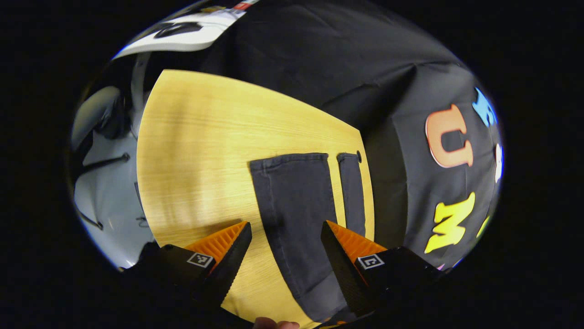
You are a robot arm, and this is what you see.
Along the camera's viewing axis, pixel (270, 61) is 500 millimetres out.
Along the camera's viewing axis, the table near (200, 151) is 133 millimetres out.
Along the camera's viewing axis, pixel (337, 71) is 498 millimetres out.
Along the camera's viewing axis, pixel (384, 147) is 554 millimetres out.
